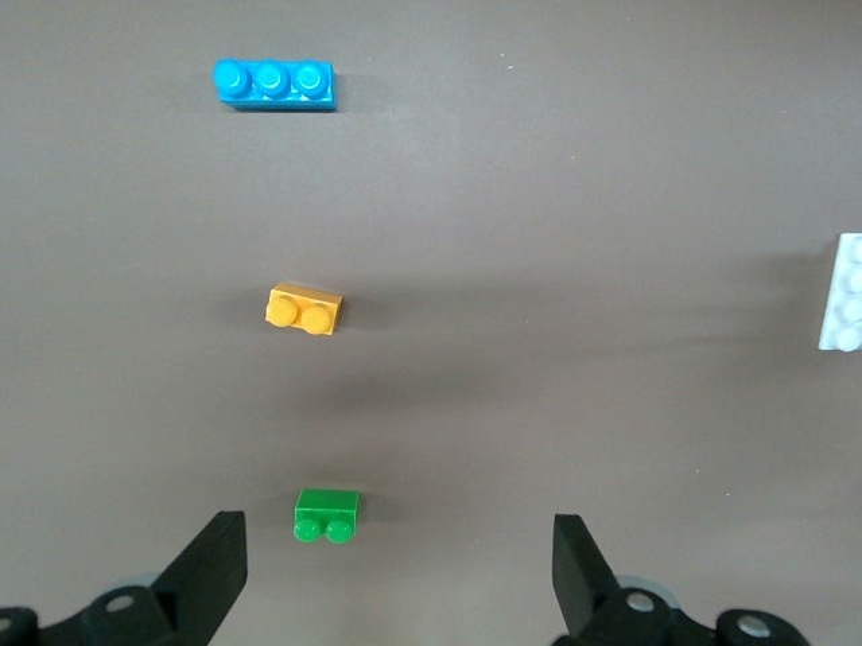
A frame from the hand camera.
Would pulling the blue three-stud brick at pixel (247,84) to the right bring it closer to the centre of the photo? Yes
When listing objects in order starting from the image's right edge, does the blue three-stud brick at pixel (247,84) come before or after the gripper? After
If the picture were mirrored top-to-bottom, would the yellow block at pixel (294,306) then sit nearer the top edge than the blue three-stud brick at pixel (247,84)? Yes
